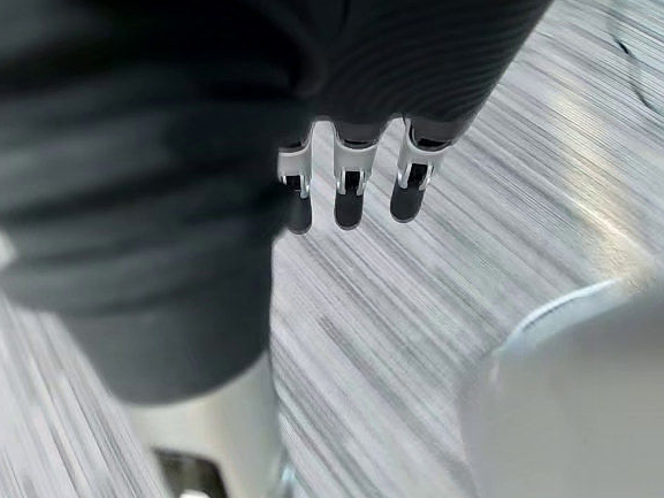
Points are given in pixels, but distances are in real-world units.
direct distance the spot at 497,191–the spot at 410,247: 168 mm
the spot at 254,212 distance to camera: 69 mm
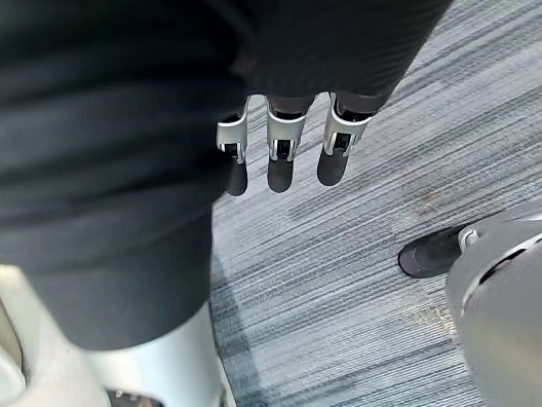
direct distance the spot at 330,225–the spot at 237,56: 564 mm
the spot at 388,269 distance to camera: 566 mm
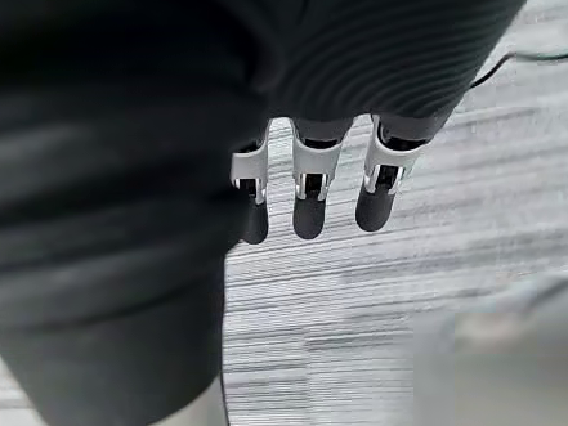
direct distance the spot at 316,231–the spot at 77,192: 160 mm
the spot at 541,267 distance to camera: 524 mm
